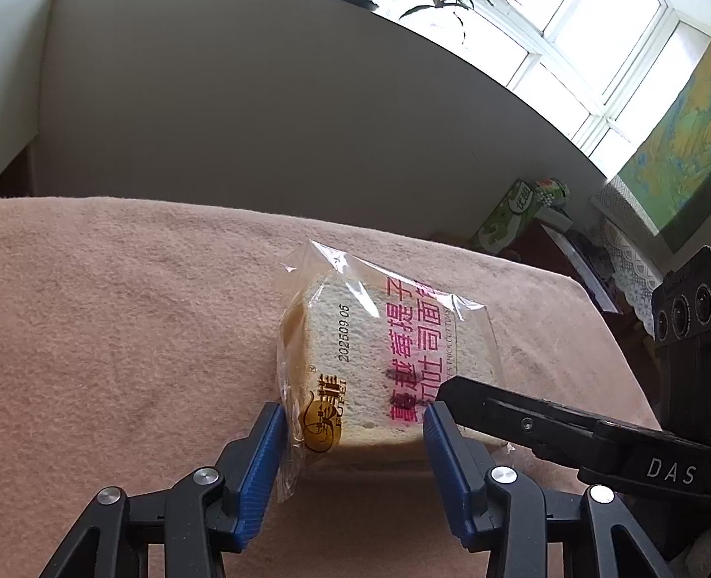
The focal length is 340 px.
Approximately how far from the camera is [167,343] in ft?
0.450

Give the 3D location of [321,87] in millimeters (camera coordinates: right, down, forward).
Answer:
(-62, -370, 549)

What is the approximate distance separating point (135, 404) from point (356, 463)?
3.57 inches

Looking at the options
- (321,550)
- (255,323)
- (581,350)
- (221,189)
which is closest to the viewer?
(321,550)

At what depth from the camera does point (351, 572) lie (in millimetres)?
99

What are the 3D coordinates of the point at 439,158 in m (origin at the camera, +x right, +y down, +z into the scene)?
(0.193, -0.305, 0.740)

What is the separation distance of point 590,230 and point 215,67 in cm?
129.7

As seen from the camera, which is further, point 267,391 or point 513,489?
point 267,391

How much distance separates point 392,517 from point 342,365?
0.250ft

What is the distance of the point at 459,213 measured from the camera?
2.912ft

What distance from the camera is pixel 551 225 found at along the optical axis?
835 millimetres

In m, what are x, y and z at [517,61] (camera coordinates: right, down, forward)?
(0.794, -1.158, 1.293)

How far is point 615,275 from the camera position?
0.977 meters

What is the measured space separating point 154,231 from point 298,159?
52.3 centimetres

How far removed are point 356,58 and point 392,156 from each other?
0.239 metres

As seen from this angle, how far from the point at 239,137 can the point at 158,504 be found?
0.637 metres

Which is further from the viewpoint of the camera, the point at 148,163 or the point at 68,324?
the point at 148,163

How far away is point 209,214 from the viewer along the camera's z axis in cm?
20.5

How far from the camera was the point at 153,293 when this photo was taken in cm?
15.1

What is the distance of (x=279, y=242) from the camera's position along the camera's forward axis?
21.7cm

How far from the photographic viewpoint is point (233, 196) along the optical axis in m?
0.660

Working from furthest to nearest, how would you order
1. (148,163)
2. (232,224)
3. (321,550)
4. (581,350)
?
(148,163) > (581,350) > (232,224) > (321,550)

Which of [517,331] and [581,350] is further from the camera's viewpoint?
[581,350]
